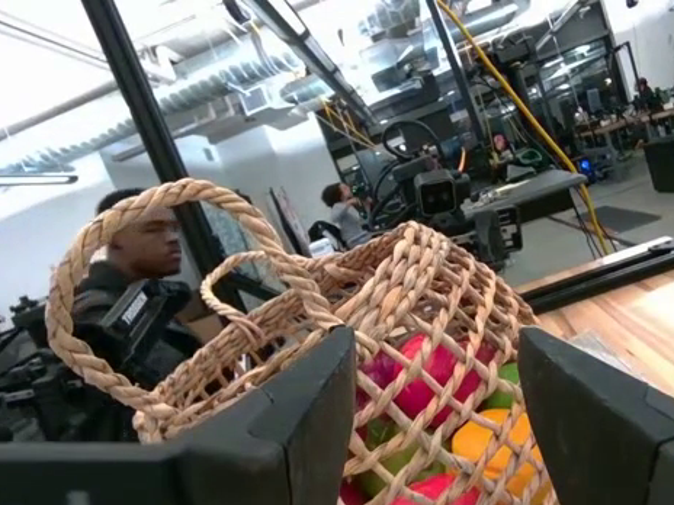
- What is the projected distance from the fingertips to the basket at (436, 314) along the approach direction (m)?
- 0.156m
